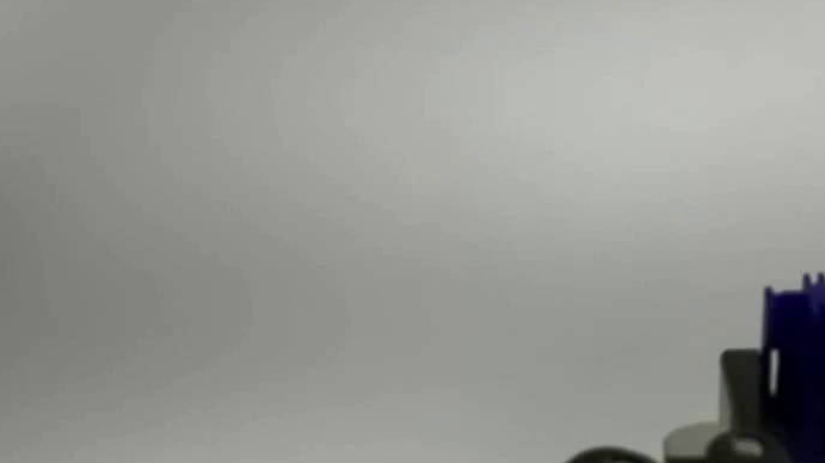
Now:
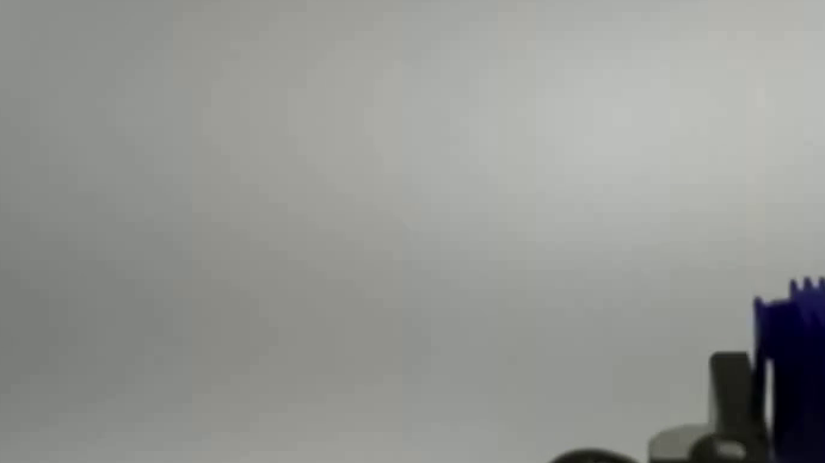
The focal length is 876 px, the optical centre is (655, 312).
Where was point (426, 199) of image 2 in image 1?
[440, 255]
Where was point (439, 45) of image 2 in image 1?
[453, 114]
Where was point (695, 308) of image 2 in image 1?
[679, 358]
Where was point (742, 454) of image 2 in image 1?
on the gripper
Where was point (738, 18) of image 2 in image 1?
[723, 96]
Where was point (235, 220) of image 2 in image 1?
[268, 270]
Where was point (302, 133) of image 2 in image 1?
[329, 191]
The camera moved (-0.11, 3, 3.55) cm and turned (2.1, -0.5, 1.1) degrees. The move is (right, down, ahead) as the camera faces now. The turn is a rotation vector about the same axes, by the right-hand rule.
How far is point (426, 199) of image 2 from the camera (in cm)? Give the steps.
Match in image 1: (440, 255)
Lens distortion: small
Corrected for the turn = (440, 255) rotated by (-2.1, 0.5, -1.1) degrees = (448, 291)
Shift in y = 291 - 199 = 92 px
Pixels from centre = 291 - 312 = -21 px
Depth = (focal length × move down - pixels from centre × move ahead) / shift = (876 × 3 - (-21) × 3.55) / 92 = (2628 - (-74.55)) / 92 = 2702.55 / 92 = 29.4 cm
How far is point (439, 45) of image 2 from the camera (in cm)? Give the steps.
Match in image 1: (453, 114)
Lens distortion: small
Corrected for the turn = (453, 114) rotated by (-2.1, 0.5, -1.1) degrees = (459, 152)
Shift in y = 152 - 45 = 107 px
Pixels from centre = 152 - 312 = -160 px
Depth = (focal length × move down - pixels from centre × move ahead) / shift = (876 × 3 - (-160) × 3.55) / 107 = (2628 - (-568)) / 107 = 3196 / 107 = 29.9 cm
